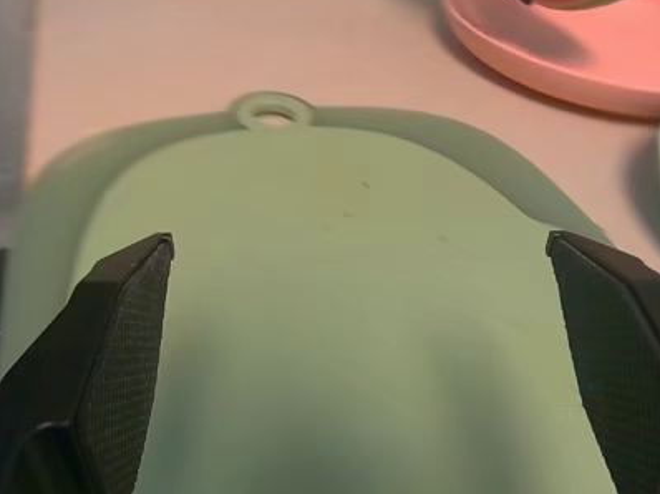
Say the depth of point 392,164.

Around 270 millimeters.

Need depth of point 405,339 from the camera.

Estimated at 203 millimeters.

Tell me the distance from the viewpoint to point 251,2.

Maybe 391 millimeters.

Let me know the depth of point 405,317.

About 209 millimeters from the camera.

Can you tell how far point 576,27 is from the camera?

About 404 millimeters.

Need depth of point 14,24 from the camera.

Close to 996 millimeters.

In this photo, does point 471,186 lie less than 630 millimeters from the point the shot was taken from? (yes/no)

Yes

Measure the straight-line distance from point 251,2 to point 471,186.

Roughly 206 millimeters in a straight line.

